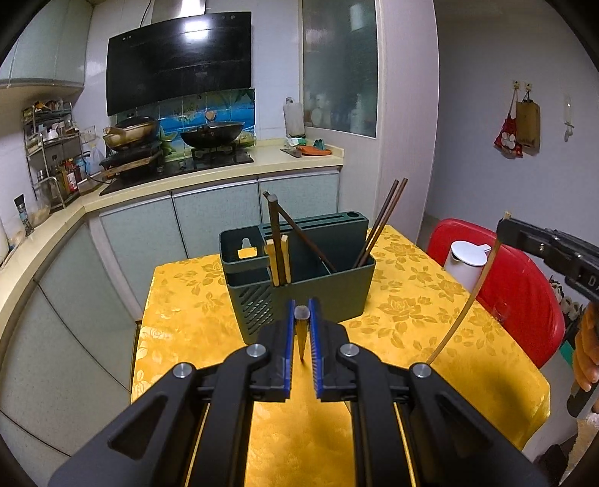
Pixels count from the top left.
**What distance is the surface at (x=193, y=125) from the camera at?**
118 cm

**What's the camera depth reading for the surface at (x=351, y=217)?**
34 cm

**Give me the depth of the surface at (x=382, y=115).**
70 cm

